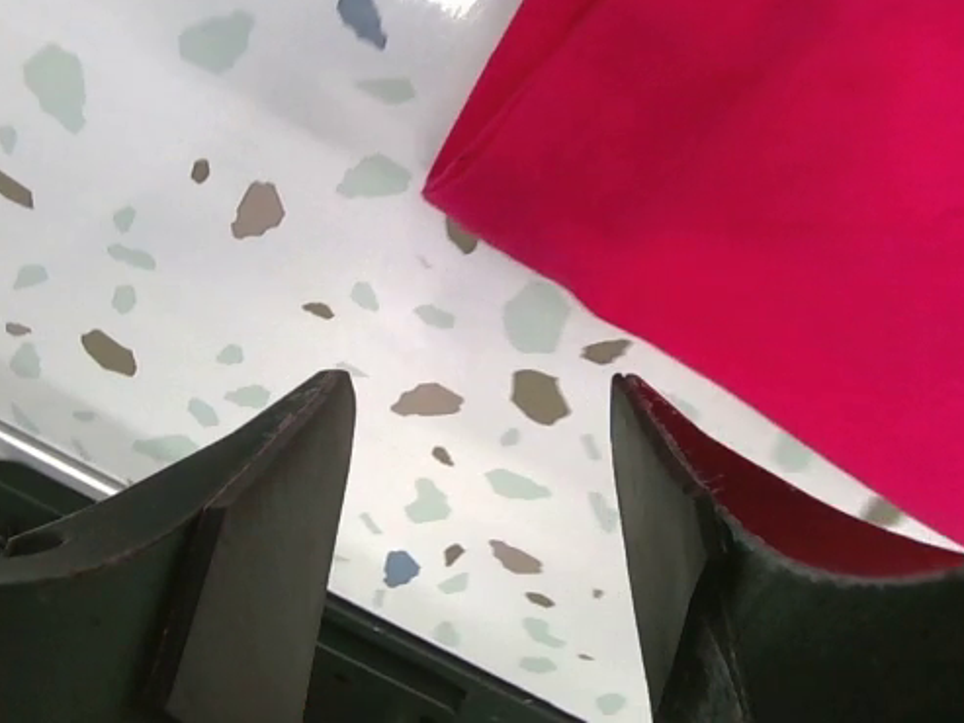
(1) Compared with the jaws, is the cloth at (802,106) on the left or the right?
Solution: Right
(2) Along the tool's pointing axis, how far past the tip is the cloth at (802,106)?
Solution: 2.2 inches
